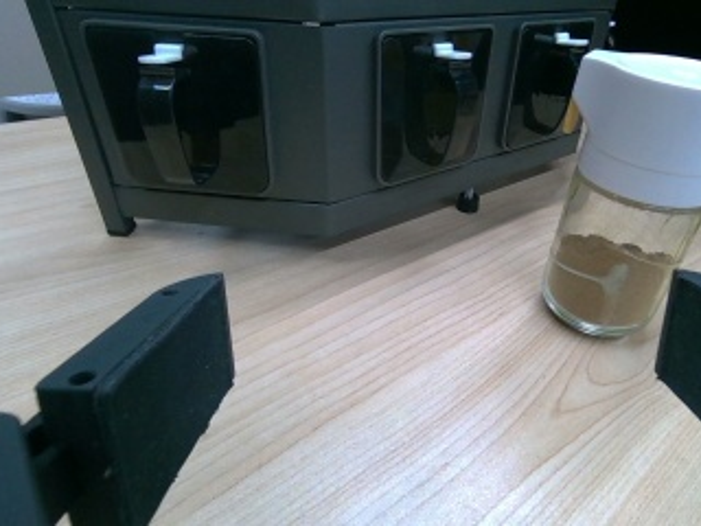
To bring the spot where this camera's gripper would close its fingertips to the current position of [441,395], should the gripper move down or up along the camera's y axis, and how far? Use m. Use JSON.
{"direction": "down", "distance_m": 0.048}

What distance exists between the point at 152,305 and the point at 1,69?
1.669 m

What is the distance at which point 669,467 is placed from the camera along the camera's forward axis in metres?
0.168

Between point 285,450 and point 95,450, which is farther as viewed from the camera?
point 285,450

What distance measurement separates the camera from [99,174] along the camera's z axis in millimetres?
269

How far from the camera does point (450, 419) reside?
18.7cm

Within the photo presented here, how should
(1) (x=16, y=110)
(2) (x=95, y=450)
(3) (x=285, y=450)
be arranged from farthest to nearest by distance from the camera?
(1) (x=16, y=110)
(3) (x=285, y=450)
(2) (x=95, y=450)

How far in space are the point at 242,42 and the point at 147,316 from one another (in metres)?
0.170

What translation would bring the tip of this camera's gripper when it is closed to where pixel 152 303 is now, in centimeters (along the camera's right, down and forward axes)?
(-5.5, -0.1, -2.6)

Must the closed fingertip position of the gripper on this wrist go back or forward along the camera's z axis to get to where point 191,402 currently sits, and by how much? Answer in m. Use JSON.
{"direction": "back", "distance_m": 0.028}

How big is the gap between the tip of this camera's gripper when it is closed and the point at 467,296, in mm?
149

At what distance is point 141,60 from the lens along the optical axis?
8.17 inches

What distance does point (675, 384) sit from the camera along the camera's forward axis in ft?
0.287

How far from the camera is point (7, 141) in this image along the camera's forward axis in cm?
40.8

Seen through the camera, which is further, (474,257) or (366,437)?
(474,257)

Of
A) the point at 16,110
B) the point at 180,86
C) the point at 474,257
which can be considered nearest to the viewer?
the point at 180,86

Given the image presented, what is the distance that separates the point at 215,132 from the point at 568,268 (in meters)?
0.182

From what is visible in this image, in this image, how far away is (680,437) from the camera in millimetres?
180

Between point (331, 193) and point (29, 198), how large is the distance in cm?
21.3

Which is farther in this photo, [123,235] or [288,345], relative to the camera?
[123,235]

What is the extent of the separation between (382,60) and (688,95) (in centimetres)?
13.3

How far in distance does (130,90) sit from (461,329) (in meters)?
0.196

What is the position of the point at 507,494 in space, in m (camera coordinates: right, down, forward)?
(0.055, 0.081, 0.161)

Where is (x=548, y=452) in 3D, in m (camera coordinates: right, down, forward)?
(0.076, 0.072, 0.174)

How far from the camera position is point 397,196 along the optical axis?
28.3cm

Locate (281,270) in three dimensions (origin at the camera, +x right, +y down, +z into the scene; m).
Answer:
(-0.037, 0.004, 0.269)

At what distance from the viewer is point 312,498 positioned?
0.160m
